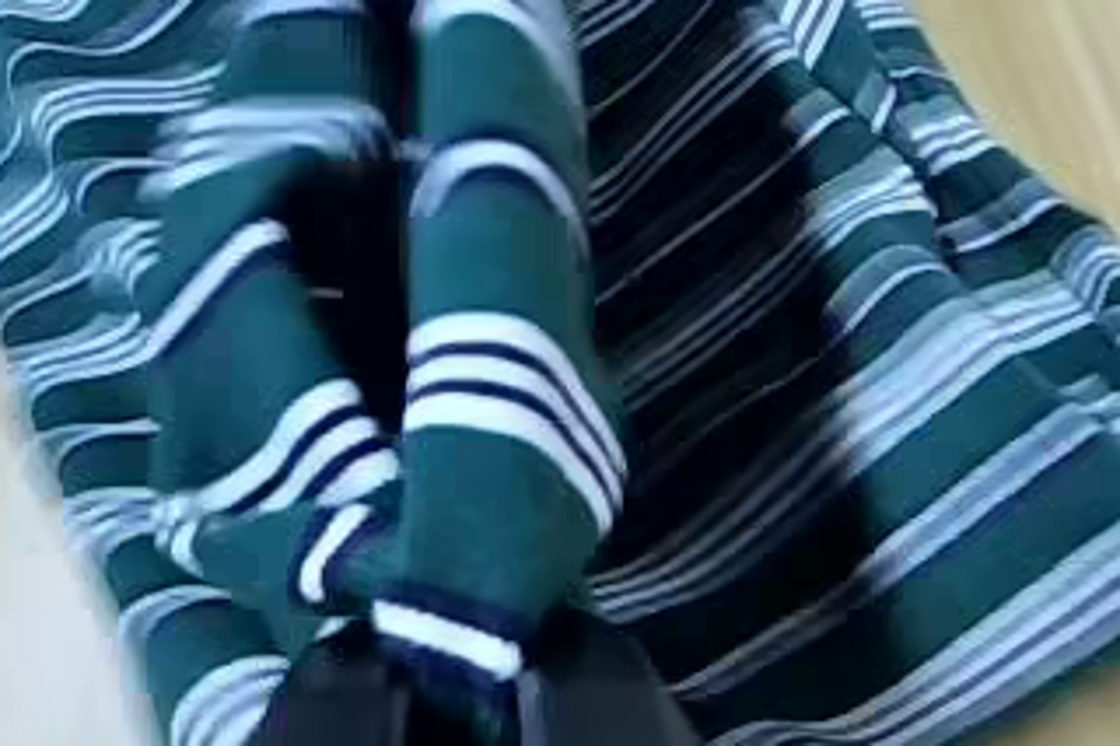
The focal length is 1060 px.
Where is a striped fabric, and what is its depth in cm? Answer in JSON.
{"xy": [505, 229], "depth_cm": 9.5}
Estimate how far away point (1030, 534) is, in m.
0.137
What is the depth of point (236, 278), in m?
0.121
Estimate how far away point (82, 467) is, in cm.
17.9
